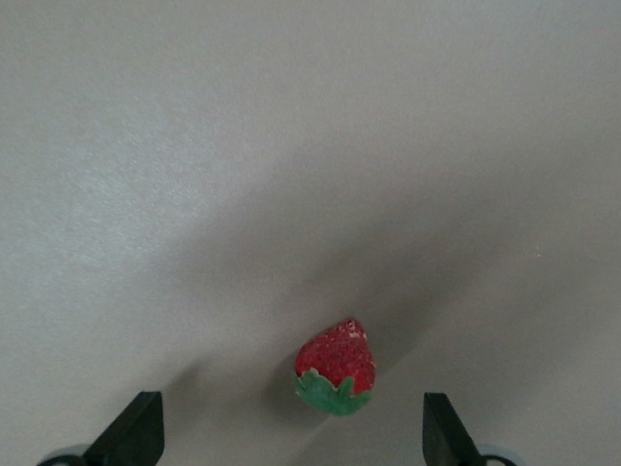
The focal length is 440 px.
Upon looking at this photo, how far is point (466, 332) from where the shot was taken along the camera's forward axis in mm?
194

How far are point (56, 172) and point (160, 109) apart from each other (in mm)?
47

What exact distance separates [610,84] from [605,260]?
82 millimetres

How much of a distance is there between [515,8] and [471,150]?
67mm

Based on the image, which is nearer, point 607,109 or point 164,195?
point 164,195

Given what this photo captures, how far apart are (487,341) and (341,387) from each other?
0.076m

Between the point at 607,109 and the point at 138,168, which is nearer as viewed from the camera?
the point at 138,168

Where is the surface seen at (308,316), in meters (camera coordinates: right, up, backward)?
(-0.001, -0.035, -0.185)

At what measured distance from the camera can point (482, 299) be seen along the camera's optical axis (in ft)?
0.639

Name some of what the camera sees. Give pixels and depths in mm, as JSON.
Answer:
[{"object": "small red strawberry", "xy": [336, 367], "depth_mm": 165}]

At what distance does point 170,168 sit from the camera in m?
0.177

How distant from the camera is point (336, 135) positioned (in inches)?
7.27

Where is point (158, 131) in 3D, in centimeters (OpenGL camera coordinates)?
(-6.0, 4.0, -17.6)

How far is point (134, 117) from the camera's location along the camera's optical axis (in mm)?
174

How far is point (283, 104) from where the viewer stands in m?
0.182

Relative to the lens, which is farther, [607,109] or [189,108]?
[607,109]

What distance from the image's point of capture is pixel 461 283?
0.193 meters

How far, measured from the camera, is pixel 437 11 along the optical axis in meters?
0.189
